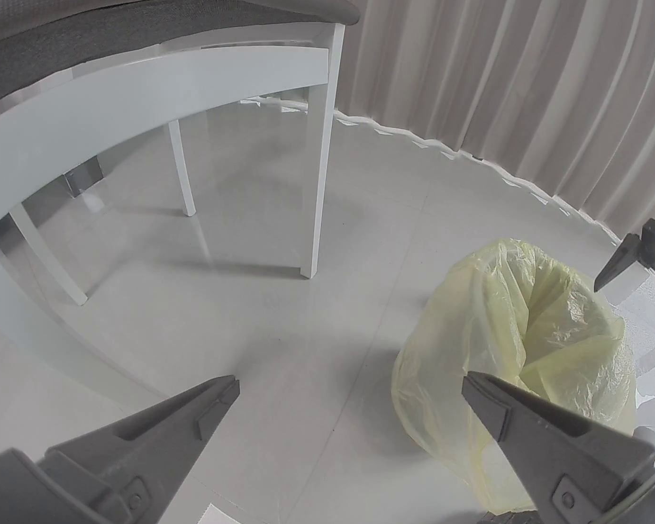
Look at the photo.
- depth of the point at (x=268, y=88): 0.169 m
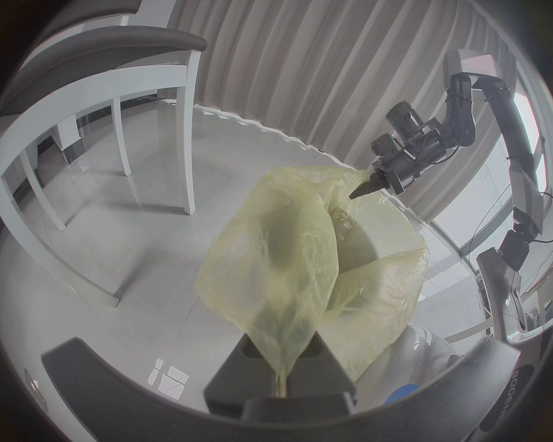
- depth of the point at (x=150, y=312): 0.239 m
